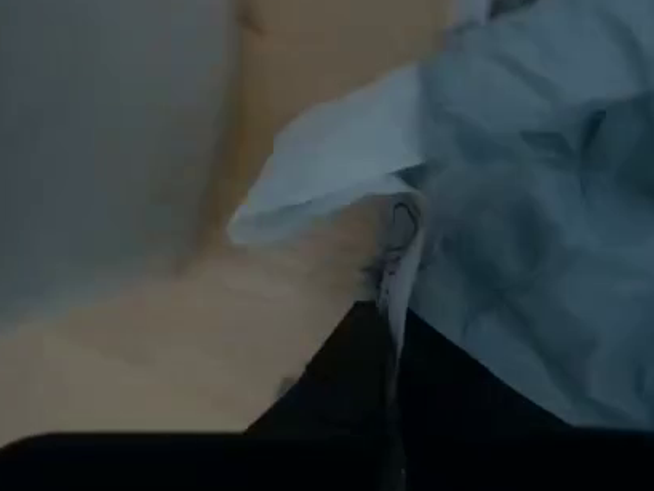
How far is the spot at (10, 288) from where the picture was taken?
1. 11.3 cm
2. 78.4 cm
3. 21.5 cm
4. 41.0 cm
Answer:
3
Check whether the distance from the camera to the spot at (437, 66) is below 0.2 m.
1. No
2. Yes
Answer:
2
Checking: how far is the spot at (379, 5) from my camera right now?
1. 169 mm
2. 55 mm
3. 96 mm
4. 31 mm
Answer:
1
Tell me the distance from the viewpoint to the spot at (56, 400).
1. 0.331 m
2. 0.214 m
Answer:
2
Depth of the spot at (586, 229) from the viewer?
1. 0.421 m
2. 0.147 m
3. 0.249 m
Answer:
2
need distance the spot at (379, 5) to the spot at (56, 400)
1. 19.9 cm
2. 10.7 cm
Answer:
1
